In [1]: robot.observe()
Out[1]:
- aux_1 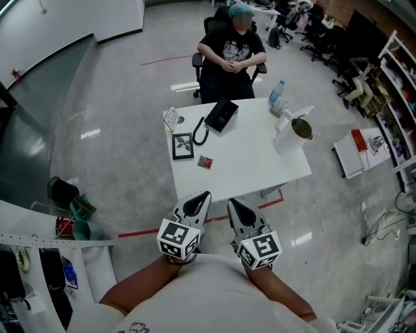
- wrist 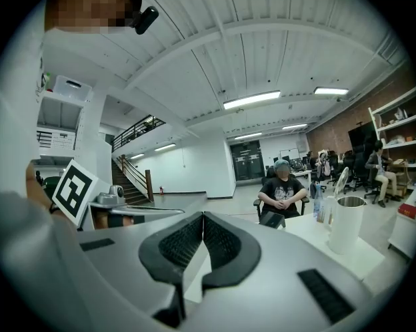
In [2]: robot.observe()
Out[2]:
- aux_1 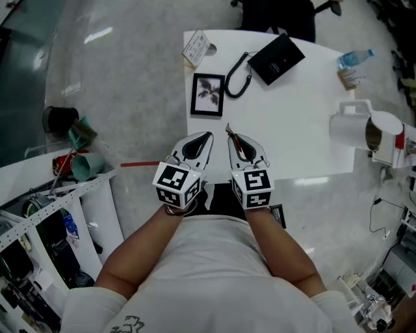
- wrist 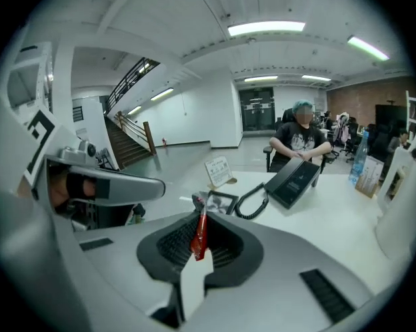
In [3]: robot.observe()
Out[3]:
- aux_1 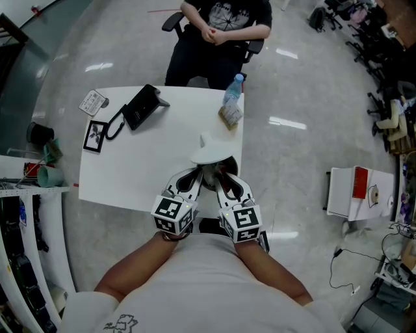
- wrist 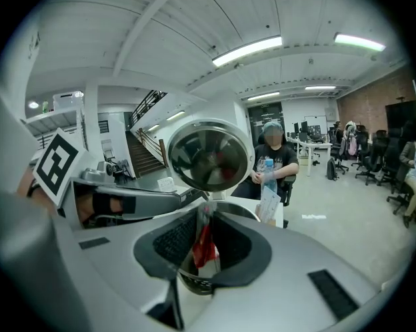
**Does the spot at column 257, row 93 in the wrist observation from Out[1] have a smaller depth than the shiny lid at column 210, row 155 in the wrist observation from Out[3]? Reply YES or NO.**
NO

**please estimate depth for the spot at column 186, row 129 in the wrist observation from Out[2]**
4.03 metres

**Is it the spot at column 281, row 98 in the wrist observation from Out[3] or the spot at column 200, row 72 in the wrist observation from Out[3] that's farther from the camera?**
the spot at column 281, row 98 in the wrist observation from Out[3]

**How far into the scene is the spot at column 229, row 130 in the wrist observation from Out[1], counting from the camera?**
4.38 metres

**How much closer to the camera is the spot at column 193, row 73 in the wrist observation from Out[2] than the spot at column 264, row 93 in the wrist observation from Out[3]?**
0.77 metres

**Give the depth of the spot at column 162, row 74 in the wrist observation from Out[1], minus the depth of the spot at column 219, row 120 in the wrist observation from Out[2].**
-2.16 metres

